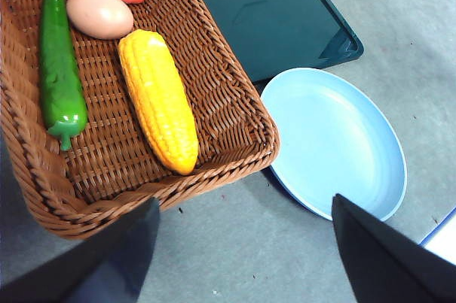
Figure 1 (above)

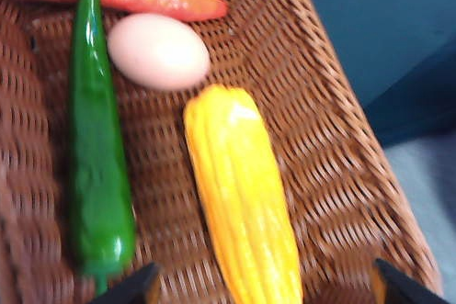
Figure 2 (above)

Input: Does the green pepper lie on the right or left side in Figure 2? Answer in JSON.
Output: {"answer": "left"}
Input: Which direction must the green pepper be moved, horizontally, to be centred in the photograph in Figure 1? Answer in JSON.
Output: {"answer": "right"}
